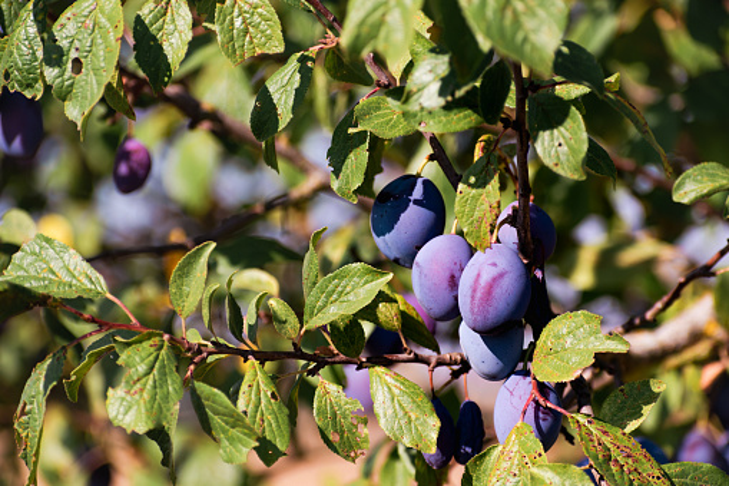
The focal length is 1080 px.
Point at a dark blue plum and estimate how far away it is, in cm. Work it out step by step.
Location: (407, 218)
Endpoints: (391, 260), (423, 178)
Span in the image = √((423 − 391)² + (260 − 178)²) = 88 px
Real span ≈ 4.2 cm
Depth = focal length × real span ÷ span in the image = 1080 × 4.2 ÷ 88 = 51.5 cm
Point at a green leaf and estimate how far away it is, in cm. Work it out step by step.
Location: (265, 413)
Endpoints: (251, 361), (277, 459)
Span in the image = √((277 − 251)² + (459 − 361)²) = 101 px
Real span ≈ 4.3 cm
Depth = focal length × real span ÷ span in the image = 1080 × 4.3 ÷ 101 = 46.0 cm
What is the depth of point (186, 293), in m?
0.49
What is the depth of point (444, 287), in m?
0.49
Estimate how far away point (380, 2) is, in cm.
38.4
